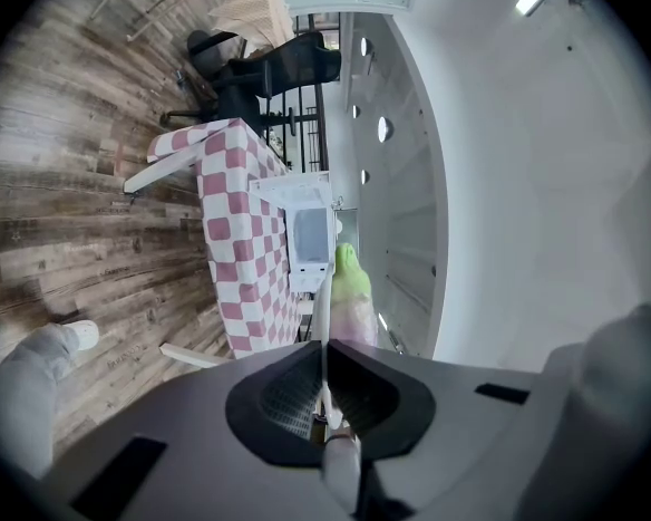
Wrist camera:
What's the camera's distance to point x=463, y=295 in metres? The range from the camera to point x=463, y=295 is 1.55 m.
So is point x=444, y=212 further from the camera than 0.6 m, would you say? Yes
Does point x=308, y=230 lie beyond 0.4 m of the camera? Yes
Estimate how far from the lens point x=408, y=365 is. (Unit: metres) Point x=408, y=365 appears at a camera distance of 0.07 m.
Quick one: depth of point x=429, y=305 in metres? Looking through the camera, point x=429, y=305 is about 3.51 m away.
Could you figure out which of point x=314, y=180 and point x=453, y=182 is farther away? Of point x=314, y=180 and point x=453, y=182, the one farther from the camera is point x=453, y=182.
